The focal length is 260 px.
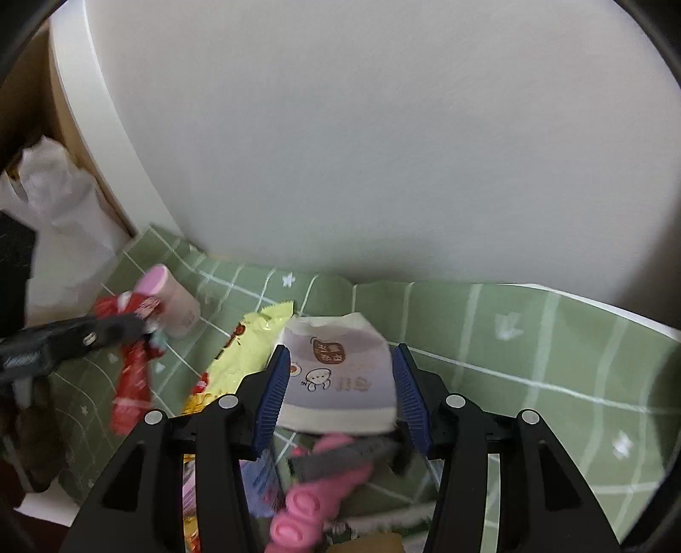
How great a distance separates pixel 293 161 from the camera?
15.7 centimetres

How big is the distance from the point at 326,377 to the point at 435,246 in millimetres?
105

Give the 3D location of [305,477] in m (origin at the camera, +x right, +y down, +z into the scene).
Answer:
(-0.018, 0.096, 0.106)

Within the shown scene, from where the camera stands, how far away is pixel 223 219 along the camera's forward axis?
247mm

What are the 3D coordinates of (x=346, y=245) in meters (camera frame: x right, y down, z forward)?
(0.005, -0.030, 0.194)

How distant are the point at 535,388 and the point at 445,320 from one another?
6.6 cm

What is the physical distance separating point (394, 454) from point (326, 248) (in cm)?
15.5

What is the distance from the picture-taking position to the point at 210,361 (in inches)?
8.42

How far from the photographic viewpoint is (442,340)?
14.3cm

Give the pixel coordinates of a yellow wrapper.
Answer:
(251, 349)

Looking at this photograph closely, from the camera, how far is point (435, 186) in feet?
0.414

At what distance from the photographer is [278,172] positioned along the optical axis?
169mm

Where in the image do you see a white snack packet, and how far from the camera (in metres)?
(341, 374), 0.155 metres

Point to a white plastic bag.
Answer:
(55, 221)

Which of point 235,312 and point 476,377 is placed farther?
point 235,312

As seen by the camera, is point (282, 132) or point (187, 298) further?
point (187, 298)

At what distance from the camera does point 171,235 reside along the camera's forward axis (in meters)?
0.289

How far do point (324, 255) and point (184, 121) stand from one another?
0.174 metres

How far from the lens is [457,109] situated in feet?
0.294

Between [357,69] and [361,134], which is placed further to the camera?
[361,134]
